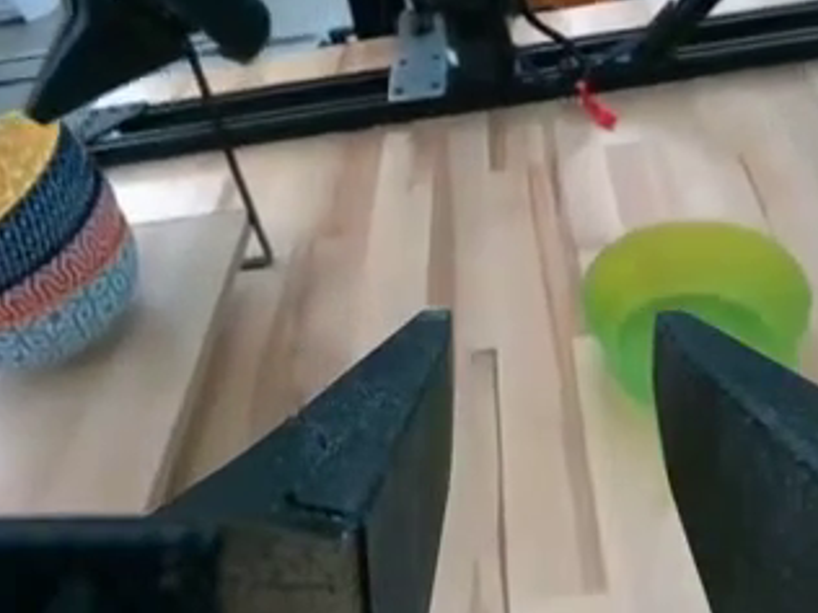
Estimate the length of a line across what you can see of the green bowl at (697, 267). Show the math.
Real size: about 11.7 cm
Opposite edges: (590, 329), (804, 275)
Apparent size = sqrt((804 - 590)^2 + (329 - 275)^2) = 221 px
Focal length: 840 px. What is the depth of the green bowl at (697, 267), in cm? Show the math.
Distance from the camera = focal length * real size / apparent size = 840 * 11.7 / 221 = 44.5 cm
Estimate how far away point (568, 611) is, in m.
0.357
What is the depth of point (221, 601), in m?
0.036
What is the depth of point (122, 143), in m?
0.737
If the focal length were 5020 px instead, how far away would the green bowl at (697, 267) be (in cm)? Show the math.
Distance from the camera = focal length * real size / apparent size = 5020 * 11.7 / 221 = 265.8 cm
